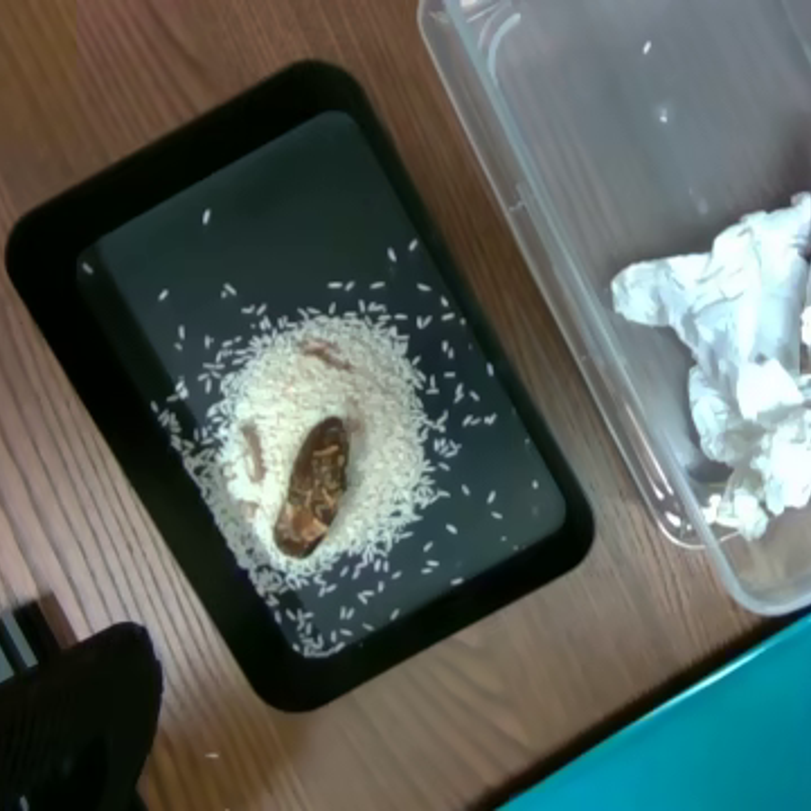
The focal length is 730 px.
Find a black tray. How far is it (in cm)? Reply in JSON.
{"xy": [280, 165], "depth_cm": 36.8}
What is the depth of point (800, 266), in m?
0.34
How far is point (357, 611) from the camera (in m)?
0.39
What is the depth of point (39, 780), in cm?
7.3
